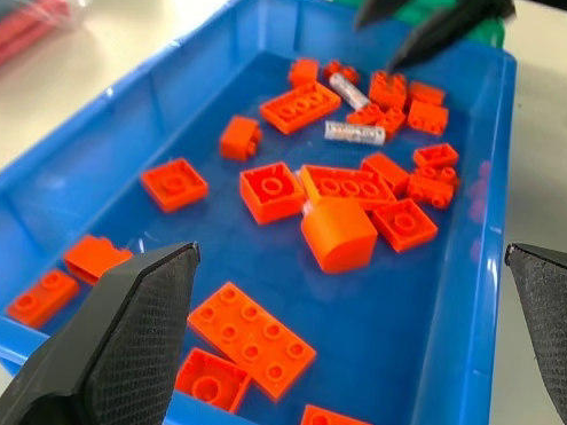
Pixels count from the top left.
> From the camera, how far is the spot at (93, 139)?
From the lens, the spot at (93, 139) is about 252 mm away.
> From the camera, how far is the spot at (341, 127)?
From the lens, the spot at (341, 127) is about 331 mm away.
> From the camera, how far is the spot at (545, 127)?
From the lens, the spot at (545, 127) is about 394 mm away.
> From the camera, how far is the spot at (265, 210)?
From the lens, the spot at (265, 210) is about 267 mm away.
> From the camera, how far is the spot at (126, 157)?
From the lens, the spot at (126, 157) is about 282 mm away.
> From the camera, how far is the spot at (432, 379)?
From the lens, the spot at (432, 379) is about 205 mm away.
